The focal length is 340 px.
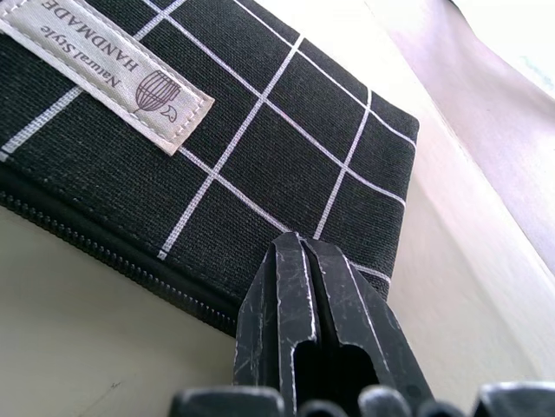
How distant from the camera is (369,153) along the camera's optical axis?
5.33 inches

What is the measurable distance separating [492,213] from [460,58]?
0.118m

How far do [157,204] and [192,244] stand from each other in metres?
0.014

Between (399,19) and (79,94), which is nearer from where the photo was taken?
(79,94)

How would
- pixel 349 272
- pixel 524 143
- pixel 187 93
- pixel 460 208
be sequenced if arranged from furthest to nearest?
pixel 524 143 → pixel 460 208 → pixel 187 93 → pixel 349 272

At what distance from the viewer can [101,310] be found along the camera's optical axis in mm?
83

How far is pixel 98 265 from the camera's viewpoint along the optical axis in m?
0.081

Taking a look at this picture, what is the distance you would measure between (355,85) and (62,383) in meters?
0.141

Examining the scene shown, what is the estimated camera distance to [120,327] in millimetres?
83

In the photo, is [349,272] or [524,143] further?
[524,143]

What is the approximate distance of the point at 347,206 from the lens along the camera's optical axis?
12.0 centimetres

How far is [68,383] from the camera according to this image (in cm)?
7.7

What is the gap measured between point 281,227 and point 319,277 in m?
0.032

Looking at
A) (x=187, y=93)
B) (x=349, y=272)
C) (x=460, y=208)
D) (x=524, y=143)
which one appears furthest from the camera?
(x=524, y=143)

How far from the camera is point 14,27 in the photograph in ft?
0.275

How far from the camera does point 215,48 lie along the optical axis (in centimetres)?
11.3

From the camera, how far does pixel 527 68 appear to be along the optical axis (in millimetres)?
244

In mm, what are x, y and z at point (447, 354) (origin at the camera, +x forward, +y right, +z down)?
(126, 65, 54)

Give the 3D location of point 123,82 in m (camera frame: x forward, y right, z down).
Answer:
(0.093, -0.041, -0.035)

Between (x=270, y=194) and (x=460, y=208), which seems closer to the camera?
(x=270, y=194)

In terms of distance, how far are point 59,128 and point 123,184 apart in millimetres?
20

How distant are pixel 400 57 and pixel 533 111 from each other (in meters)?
0.118

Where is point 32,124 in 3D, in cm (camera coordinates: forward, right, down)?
(7.8, -5.6, -1.9)
